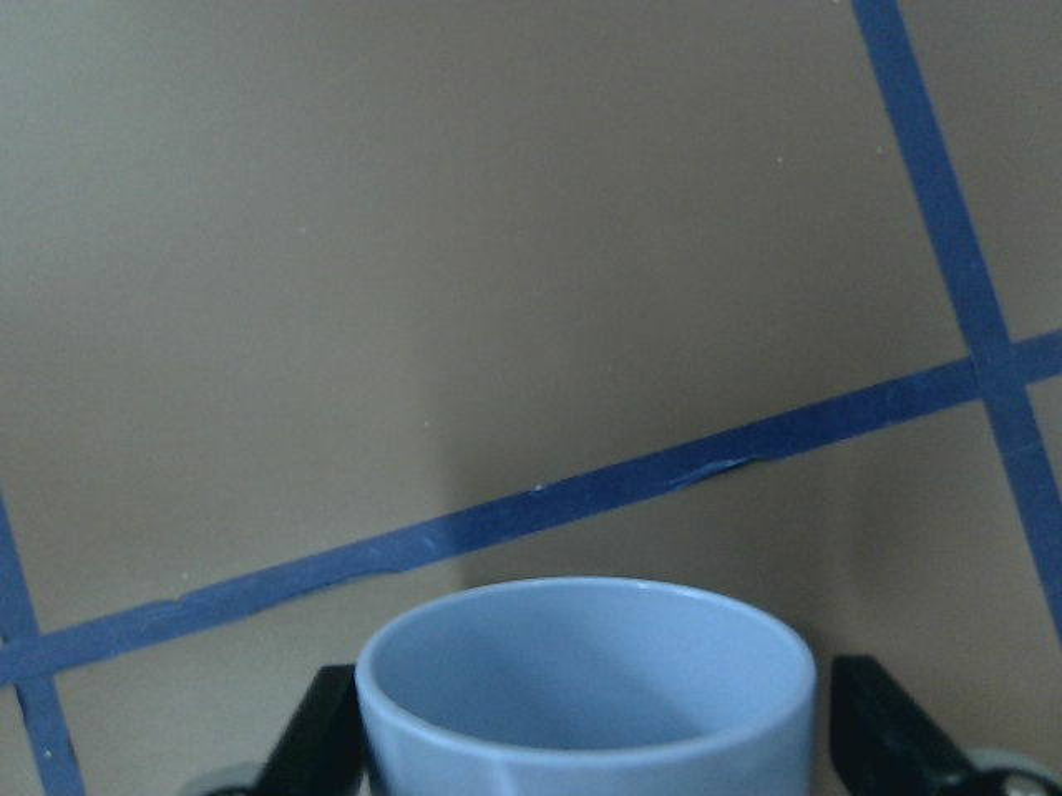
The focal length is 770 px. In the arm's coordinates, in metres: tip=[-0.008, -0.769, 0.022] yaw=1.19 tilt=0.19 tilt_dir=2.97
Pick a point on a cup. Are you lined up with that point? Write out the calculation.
Cup: at (548, 687)
Going straight down, the gripper lands at: (591, 677)
Gap right in the image: about -0.009 m
Gap up in the image: about -0.002 m
Image right, in the arm's axes = (cos(yaw), sin(yaw)) = (cos(1.19), sin(1.19)) = (0.372, 0.928)
Image up, in the arm's axes = (-sin(yaw), cos(yaw)) = (-0.928, 0.372)
Move = gap right * image right + gap up * image up = -0.009 * (0.372, 0.928) + (-0.002) * (-0.928, 0.372) = (-0.001, -0.009) m
Goal = tip + move = (-0.008, -0.769) + (-0.001, -0.009) = (-0.009, -0.778) m
Distance to move = sqrt((-0.001)^2 + (-0.009)^2) = 0.009 m
Lined up (within 0.02 m)? 0.009 < 0.02, so yes
